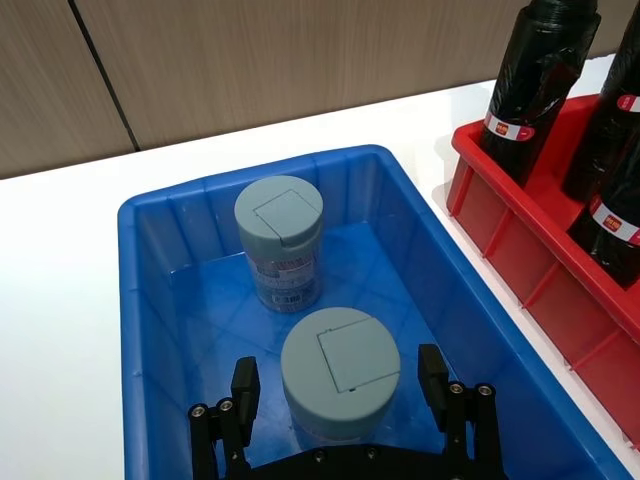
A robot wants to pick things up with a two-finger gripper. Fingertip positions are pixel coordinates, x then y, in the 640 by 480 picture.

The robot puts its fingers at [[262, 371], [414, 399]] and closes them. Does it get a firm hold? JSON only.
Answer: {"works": true}

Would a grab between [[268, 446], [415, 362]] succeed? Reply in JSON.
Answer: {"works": true}

